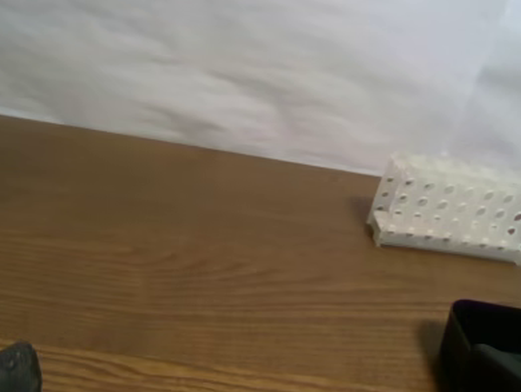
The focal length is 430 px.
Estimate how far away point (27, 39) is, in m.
0.563
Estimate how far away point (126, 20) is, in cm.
54.9
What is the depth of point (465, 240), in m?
0.484
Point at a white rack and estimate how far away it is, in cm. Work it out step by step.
Location: (457, 208)
Edges: (457, 252), (469, 165)
Apparent span = √((469 − 457)² + (252 − 165)²) = 88 px
True span ≈ 9.7 cm
Distance = focal length × true span ÷ apparent span = 430 × 9.7 ÷ 88 = 47.4 cm
